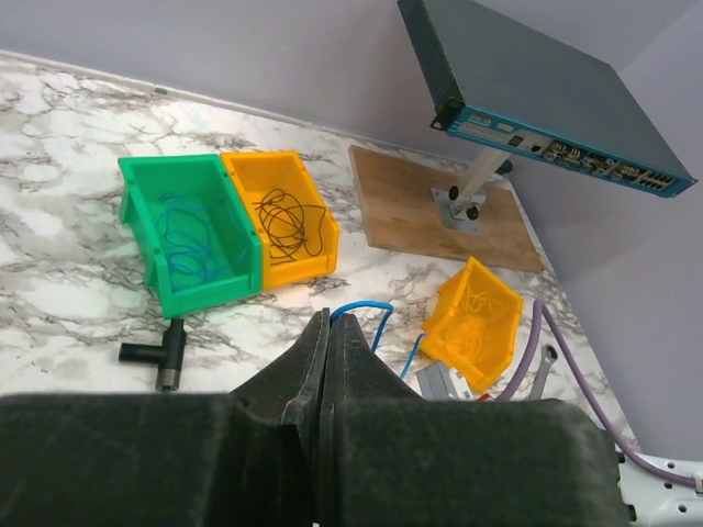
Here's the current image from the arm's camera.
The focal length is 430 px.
Hey, which is nearer the camera, the point at (x=490, y=365) or the point at (x=344, y=119)?
the point at (x=490, y=365)
Hey, which is nearer the camera, the point at (x=102, y=363) or the point at (x=408, y=83)?
the point at (x=102, y=363)
Hey, which is nearer the camera, the point at (x=456, y=235) or the point at (x=147, y=18)?
the point at (x=147, y=18)
Roughly how far is the point at (x=456, y=235) from the point at (x=102, y=363) in the actual scene?
approx. 62.0 cm
Estimate depth: the point at (x=676, y=75).
approx. 79.4 cm
Kindly provide the distance between the point at (x=490, y=365) and the point at (x=676, y=75).
approx. 65.8 cm
how far is it the point at (x=344, y=119) to the point at (x=147, y=18)
approx. 36.4 cm
